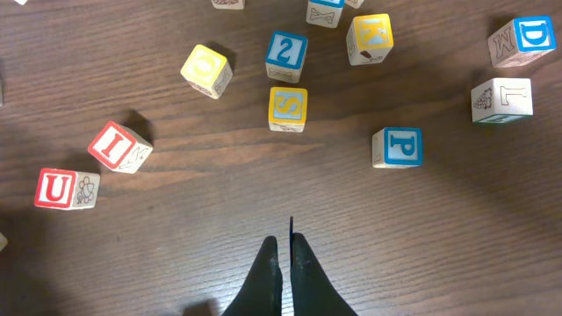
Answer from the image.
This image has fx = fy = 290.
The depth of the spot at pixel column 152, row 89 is 263 mm.
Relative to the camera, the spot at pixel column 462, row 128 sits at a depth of 255 mm.
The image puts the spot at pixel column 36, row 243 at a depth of 246 mm.
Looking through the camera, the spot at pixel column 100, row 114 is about 261 mm away.
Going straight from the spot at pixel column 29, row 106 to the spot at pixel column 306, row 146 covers 260 mm.
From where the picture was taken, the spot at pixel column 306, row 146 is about 254 mm away.
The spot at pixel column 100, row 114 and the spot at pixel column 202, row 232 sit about 144 mm from each other.
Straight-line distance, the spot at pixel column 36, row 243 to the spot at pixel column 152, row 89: 168 mm.
